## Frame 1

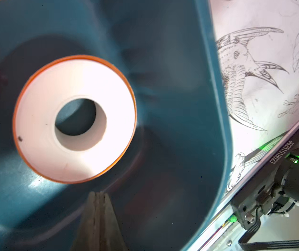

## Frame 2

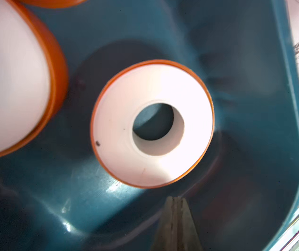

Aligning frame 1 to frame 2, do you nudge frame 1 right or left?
right
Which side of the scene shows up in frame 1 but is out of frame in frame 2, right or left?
right
